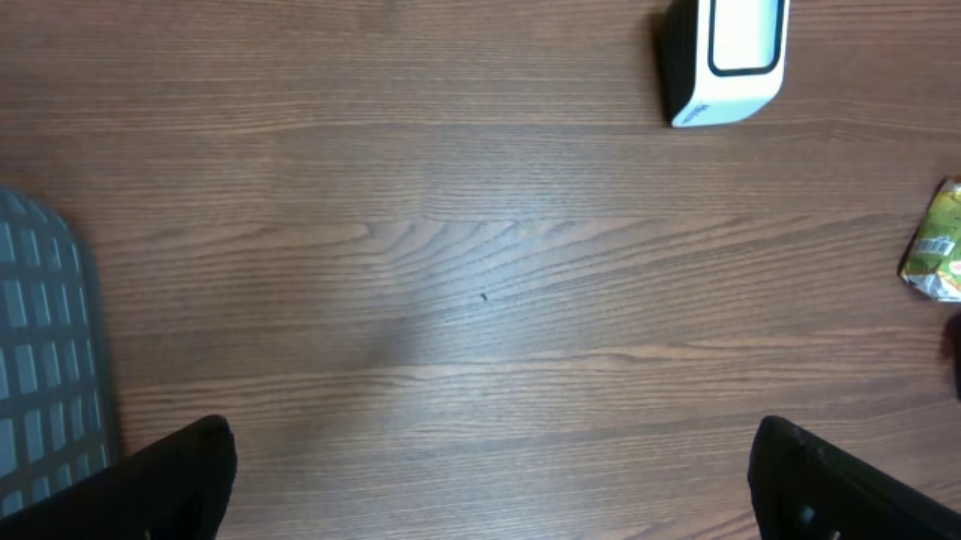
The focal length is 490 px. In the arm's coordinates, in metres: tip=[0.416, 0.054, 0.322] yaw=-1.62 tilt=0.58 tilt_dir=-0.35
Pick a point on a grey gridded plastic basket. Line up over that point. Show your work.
Grey gridded plastic basket: at (57, 425)
Going straight down, the gripper lands at: (406, 346)
Offset right in the image ≈ -0.205 m
Offset up in the image ≈ -0.041 m
Image right, in the arm's axes = (cos(yaw), sin(yaw)) = (cos(-1.62), sin(-1.62)) = (-0.049, -0.999)
Image up, in the arm's axes = (-sin(yaw), cos(yaw)) = (0.999, -0.049)
Move = offset right × image right + offset up × image up = -0.205 × (-0.049, -0.999) + (-0.041) × (0.999, -0.049) = (-0.031, 0.207) m
Goal = tip + move = (0.416, 0.054) + (-0.031, 0.207) = (0.385, 0.261) m
Length of the move = √((-0.031)² + 0.207²) = 0.209 m
Lined up to begin with (within 0.02 m)? 0.209 ≥ 0.02, so no
